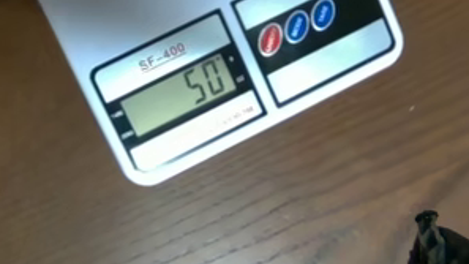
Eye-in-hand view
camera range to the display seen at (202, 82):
24 cm
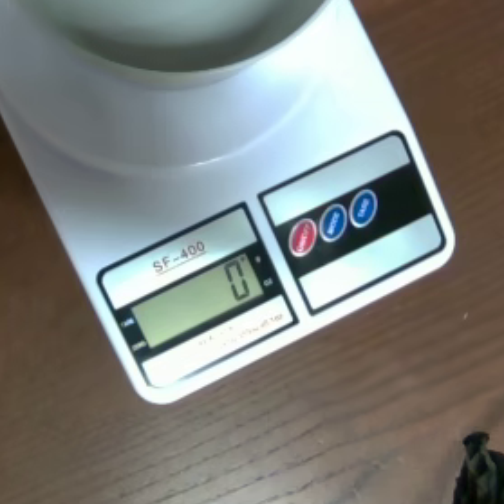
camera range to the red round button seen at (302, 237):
24 cm
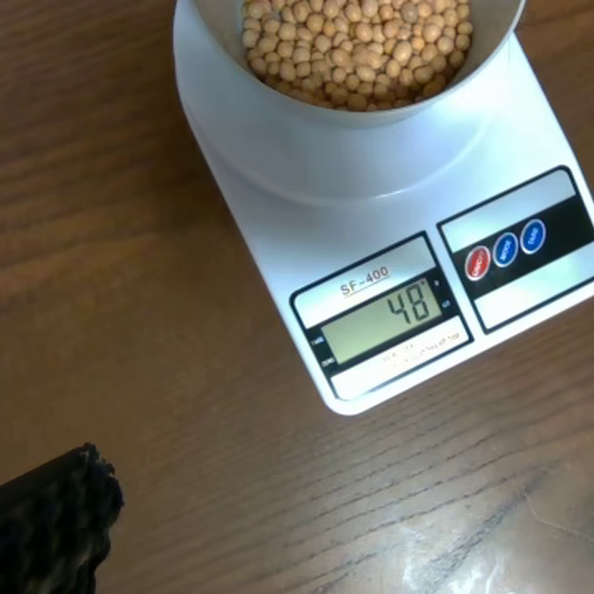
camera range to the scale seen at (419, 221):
24 cm
